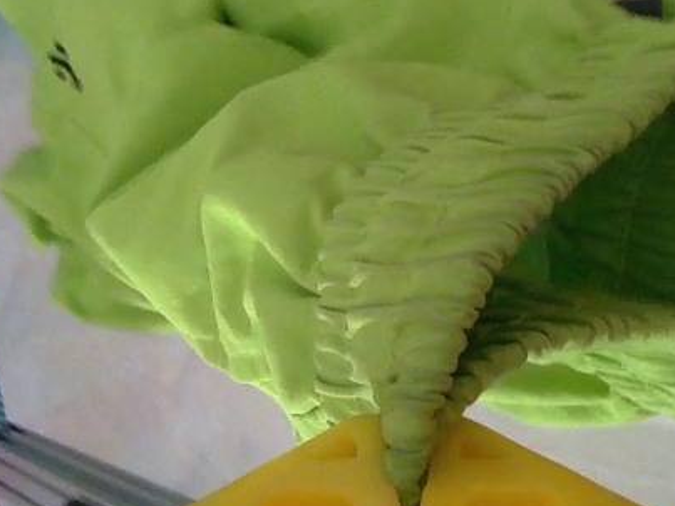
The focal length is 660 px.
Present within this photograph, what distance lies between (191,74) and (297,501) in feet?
0.812

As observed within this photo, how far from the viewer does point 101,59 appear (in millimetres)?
370

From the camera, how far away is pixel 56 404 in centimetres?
60.8

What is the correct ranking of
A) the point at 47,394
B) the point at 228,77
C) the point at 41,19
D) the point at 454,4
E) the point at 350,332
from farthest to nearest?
the point at 47,394 → the point at 41,19 → the point at 228,77 → the point at 454,4 → the point at 350,332

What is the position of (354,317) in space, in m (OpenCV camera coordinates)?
(0.003, 0.009, 0.093)

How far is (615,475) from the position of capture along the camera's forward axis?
0.792ft

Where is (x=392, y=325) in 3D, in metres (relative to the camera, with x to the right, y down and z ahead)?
(0.007, 0.009, 0.087)

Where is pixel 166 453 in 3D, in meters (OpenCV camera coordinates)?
(-0.119, 0.140, 0.484)

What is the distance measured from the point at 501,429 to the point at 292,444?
145 millimetres

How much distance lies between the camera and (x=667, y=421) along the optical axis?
223 millimetres

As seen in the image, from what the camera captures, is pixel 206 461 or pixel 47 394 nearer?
pixel 206 461

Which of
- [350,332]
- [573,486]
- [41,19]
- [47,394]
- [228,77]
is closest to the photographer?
[573,486]

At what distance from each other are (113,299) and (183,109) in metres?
0.203

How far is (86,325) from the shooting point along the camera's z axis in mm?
530

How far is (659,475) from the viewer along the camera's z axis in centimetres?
23.0

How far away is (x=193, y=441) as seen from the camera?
17.88 inches

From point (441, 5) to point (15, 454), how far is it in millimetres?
670

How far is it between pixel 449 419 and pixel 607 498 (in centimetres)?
2.0

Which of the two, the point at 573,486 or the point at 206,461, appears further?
the point at 206,461

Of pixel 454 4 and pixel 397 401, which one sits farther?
pixel 454 4

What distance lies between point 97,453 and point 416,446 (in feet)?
1.788

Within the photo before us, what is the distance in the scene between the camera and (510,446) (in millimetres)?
81

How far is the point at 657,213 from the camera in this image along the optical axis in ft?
0.558
